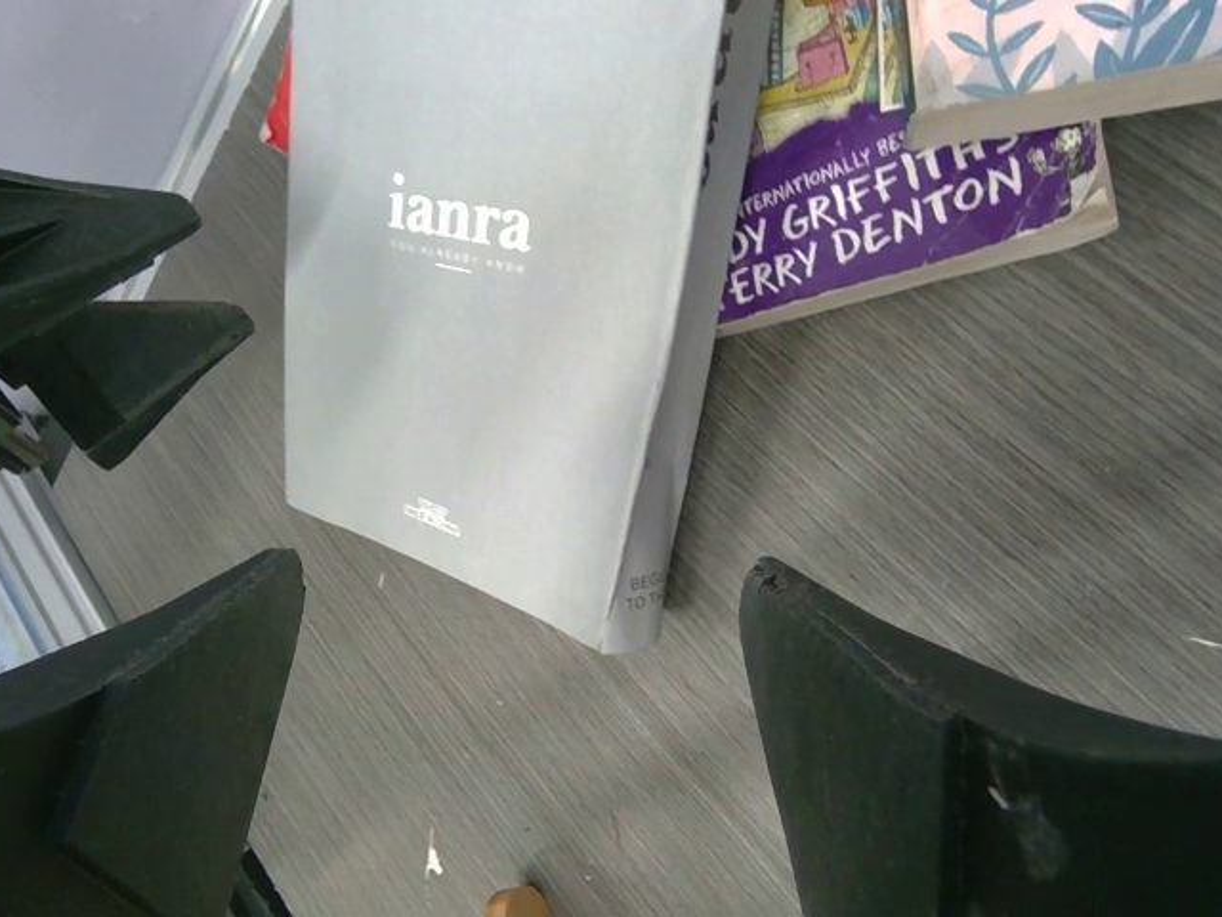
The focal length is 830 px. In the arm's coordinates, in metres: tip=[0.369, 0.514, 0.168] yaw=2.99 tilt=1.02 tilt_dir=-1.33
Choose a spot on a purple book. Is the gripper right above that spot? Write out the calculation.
Purple book: at (877, 218)
Where the gripper would land: (750, 534)
Offset right in the image: about 0.045 m
Offset up in the image: about 0.089 m
Image right, in the arm's axes = (cos(yaw), sin(yaw)) = (cos(2.99), sin(2.99)) = (-0.989, 0.151)
Image up, in the arm's axes = (-sin(yaw), cos(yaw)) = (-0.151, -0.989)
Move = offset right * image right + offset up * image up = 0.045 * (-0.989, 0.151) + 0.089 * (-0.151, -0.989) = (-0.058, -0.081) m
Target = tip + move = (0.369, 0.514) + (-0.058, -0.081) = (0.311, 0.433) m
Distance to move = sqrt((-0.058)^2 + (-0.081)^2) = 0.100 m
Lined up (within 0.02 m)? 0.100 >= 0.02, so no
